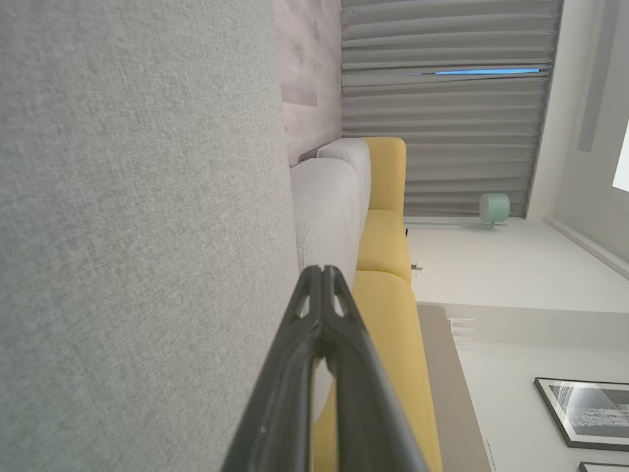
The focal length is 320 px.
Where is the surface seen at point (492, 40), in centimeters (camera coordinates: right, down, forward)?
(168.1, -185.4, 301.2)

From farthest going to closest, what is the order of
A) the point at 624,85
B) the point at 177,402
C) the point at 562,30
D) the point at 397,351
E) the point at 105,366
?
1. the point at 562,30
2. the point at 624,85
3. the point at 397,351
4. the point at 177,402
5. the point at 105,366

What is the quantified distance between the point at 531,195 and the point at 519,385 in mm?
2433

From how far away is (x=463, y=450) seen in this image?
3.519 ft

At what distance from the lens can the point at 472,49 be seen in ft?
10.080

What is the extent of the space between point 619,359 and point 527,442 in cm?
98.2

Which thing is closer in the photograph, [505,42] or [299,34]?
[299,34]

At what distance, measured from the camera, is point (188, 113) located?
169mm

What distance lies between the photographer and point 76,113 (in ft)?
0.357

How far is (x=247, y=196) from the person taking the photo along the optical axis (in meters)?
0.240

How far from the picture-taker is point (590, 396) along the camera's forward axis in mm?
1519

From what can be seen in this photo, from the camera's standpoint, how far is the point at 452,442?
3.634 feet

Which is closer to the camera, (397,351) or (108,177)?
(108,177)

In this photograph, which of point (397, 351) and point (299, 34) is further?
point (299, 34)

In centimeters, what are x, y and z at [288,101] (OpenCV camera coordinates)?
(-12.7, -65.8, 159.9)

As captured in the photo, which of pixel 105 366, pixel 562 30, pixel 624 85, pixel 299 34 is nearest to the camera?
pixel 105 366

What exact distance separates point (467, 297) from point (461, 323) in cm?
18.3

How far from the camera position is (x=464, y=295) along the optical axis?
2.037 metres

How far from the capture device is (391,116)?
3413 mm

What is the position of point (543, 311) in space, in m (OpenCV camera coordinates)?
(1.376, 0.454, 1.859)

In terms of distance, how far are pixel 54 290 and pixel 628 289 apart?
2.910 meters

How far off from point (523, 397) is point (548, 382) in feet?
0.616

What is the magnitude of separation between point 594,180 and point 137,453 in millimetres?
3681
